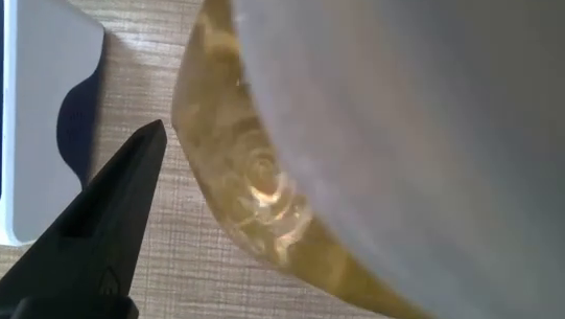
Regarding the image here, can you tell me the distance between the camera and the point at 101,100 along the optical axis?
0.541ft

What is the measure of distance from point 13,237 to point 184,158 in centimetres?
7.5

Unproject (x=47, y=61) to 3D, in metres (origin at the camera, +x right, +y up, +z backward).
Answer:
(-0.093, 0.039, -0.129)

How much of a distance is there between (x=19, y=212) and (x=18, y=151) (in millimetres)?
23

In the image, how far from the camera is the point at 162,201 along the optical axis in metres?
0.167

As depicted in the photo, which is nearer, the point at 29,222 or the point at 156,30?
the point at 29,222

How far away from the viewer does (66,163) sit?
14.7 centimetres

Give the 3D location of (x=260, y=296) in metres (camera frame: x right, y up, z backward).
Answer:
(-0.011, -0.068, -0.171)

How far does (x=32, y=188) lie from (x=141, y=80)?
0.068 meters

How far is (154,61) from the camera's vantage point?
165 millimetres

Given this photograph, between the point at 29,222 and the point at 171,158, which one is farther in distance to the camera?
the point at 171,158

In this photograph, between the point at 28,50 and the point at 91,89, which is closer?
the point at 28,50

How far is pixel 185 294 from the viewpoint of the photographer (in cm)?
16.8

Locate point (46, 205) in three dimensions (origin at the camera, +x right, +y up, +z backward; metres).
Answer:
(-0.097, -0.019, -0.137)

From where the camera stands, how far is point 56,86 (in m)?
0.136

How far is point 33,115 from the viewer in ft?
0.413

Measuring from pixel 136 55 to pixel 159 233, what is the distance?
0.089 metres

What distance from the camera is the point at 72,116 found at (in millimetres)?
149

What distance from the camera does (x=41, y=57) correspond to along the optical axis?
0.126 m

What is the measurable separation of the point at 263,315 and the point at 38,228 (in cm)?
10.9
